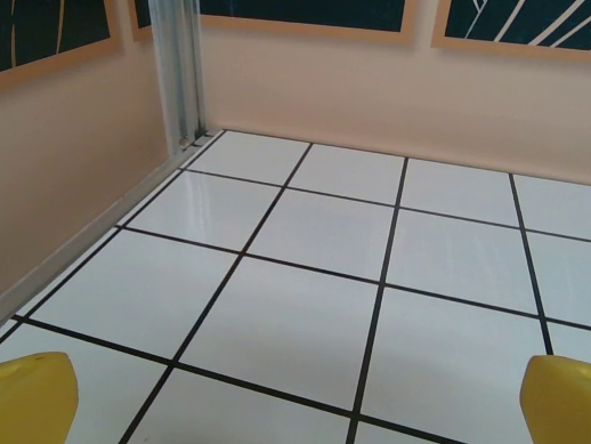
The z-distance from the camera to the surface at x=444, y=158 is 19.2 inches.
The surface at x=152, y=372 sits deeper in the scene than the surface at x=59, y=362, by 5.8 inches.
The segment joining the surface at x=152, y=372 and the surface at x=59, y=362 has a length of 6.3 inches.
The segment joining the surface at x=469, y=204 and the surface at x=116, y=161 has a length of 12.8 inches.
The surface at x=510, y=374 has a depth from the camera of 9.6 inches.
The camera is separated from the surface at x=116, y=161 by 16.9 inches.
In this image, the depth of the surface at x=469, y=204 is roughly 15.2 inches.
